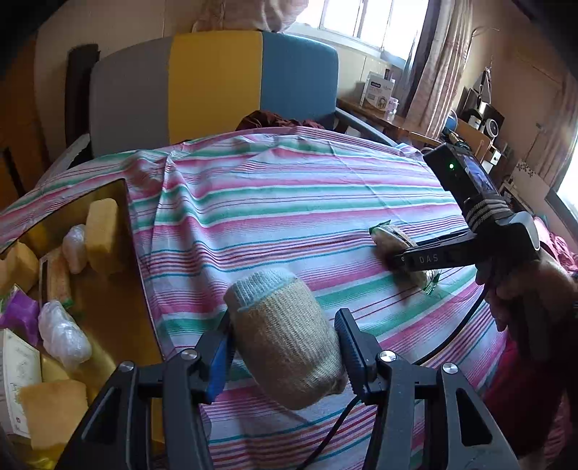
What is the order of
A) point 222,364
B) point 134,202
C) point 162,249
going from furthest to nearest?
point 134,202
point 162,249
point 222,364

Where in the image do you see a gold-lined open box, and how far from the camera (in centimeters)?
[119, 311], 15.7 centimeters

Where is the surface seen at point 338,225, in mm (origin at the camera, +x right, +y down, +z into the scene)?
(65, -35, 278)

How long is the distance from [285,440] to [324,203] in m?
0.285

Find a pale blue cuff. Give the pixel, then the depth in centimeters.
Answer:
[263, 287], 10.2 centimeters

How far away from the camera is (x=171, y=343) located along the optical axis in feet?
0.484

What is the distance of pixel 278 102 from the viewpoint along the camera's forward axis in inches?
30.42

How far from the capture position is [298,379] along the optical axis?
3.28 inches

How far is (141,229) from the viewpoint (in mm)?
220

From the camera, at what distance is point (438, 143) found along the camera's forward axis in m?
0.926

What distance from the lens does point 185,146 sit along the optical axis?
432 mm

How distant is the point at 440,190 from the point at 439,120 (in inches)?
51.98

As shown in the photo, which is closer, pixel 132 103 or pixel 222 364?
pixel 222 364

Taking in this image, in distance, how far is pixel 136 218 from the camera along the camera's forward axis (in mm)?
229

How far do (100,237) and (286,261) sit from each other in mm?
180

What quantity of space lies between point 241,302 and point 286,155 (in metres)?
0.349

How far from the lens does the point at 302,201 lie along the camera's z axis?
0.300 meters

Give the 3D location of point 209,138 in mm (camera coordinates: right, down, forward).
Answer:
(-184, -271, 452)

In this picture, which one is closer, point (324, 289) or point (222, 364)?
point (222, 364)
